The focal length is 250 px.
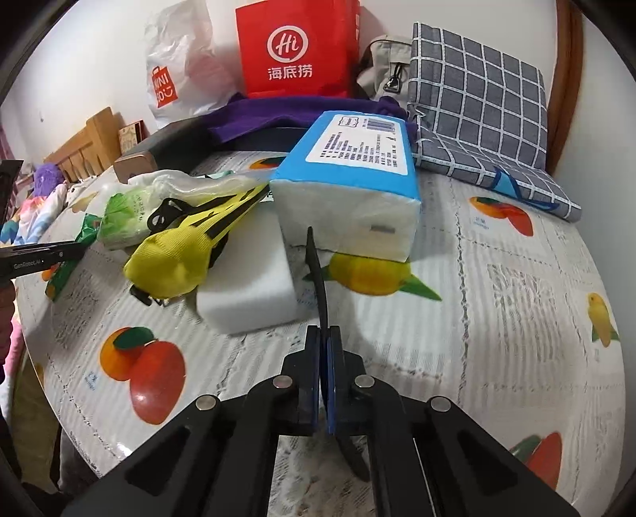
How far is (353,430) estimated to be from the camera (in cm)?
6.3

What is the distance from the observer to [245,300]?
114 mm

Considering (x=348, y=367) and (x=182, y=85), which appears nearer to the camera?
(x=348, y=367)

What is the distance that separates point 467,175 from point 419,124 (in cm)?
10.7

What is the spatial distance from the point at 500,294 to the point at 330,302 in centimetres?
12.3

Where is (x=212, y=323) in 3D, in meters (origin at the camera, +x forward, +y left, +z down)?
(0.118, 0.059, 0.028)

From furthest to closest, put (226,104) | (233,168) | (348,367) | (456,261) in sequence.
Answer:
(226,104)
(233,168)
(456,261)
(348,367)

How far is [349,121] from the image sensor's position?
0.630ft

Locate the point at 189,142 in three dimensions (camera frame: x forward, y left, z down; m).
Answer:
(0.245, 0.170, -0.163)

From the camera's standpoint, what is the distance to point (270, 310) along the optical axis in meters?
0.121

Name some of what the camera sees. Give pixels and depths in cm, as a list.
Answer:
- tissue pack [350,191]: 12.8 cm

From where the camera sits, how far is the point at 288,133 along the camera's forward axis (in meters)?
0.260

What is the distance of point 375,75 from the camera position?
0.343 m

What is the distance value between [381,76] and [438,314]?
43.8cm

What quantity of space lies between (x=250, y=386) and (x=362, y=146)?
0.167 m

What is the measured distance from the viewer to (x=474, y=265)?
160 mm

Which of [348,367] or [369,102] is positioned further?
[369,102]

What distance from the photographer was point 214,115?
1.207 ft
